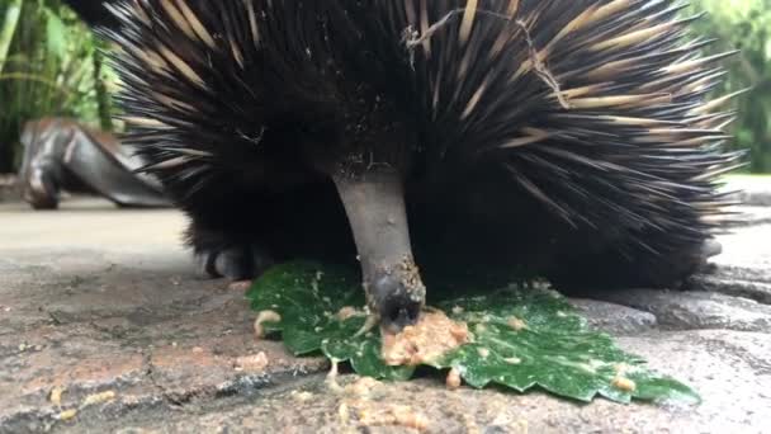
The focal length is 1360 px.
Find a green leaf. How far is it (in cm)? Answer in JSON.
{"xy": [491, 319], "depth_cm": 47.9}
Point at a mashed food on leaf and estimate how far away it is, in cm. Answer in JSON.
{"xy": [424, 340], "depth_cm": 44.2}
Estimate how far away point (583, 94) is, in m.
0.481
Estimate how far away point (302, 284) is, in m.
0.505
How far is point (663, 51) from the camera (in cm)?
51.0
